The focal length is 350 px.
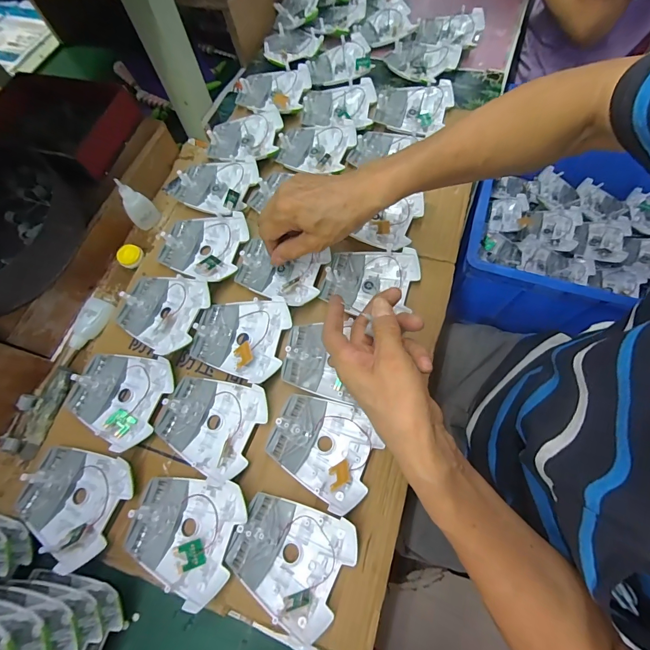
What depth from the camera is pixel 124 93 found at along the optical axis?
0.472 metres

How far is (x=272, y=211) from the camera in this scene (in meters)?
0.354

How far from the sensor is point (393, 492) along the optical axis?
1.151ft

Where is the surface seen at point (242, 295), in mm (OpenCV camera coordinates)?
(-103, -37, 439)

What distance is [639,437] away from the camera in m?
0.250

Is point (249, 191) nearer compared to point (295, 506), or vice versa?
point (295, 506)

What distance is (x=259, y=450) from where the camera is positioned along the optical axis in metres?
0.374

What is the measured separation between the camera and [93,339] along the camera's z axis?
0.437 m

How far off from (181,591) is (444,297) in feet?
1.312

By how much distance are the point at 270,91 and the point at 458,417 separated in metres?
0.577

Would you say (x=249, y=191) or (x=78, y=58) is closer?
(x=249, y=191)

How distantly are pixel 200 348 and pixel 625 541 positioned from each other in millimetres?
399

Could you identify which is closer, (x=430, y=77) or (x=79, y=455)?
(x=79, y=455)

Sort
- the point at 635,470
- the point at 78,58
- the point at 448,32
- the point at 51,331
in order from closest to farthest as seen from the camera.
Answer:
1. the point at 635,470
2. the point at 51,331
3. the point at 448,32
4. the point at 78,58

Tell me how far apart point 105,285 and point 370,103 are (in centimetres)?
46.6

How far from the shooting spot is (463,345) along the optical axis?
533 millimetres

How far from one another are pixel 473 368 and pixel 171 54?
1.907 feet

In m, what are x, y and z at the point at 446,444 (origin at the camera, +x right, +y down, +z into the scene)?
(0.094, 0.093, 0.271)

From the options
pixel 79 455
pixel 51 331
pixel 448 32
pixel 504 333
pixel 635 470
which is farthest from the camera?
pixel 448 32

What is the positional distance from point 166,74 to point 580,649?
704mm

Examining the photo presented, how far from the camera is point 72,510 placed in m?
0.356

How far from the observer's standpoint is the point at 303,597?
1.007 ft

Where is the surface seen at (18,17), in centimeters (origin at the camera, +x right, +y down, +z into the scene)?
(-63.7, -63.9, 72.7)
